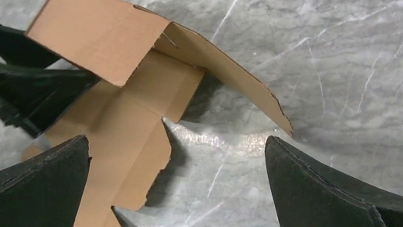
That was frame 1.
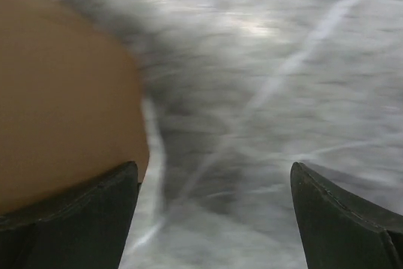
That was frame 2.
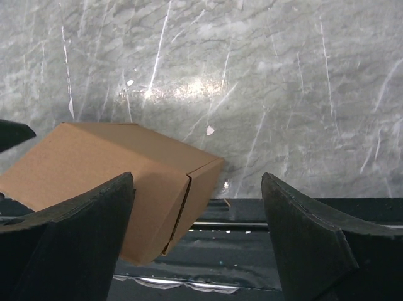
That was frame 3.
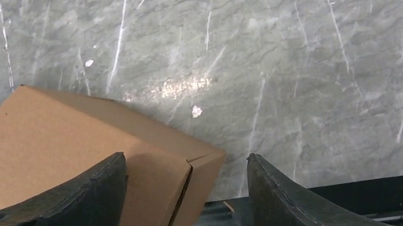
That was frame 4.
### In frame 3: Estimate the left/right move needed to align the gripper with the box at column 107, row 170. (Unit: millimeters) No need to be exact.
left 60 millimeters

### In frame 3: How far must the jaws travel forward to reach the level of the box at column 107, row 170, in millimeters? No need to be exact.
12 millimeters

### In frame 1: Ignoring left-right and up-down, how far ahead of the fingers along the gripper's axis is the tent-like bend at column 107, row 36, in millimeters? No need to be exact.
96 millimeters

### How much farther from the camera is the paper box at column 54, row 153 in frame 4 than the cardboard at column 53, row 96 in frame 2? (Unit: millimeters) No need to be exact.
50 millimeters

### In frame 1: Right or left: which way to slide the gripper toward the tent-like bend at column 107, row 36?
left

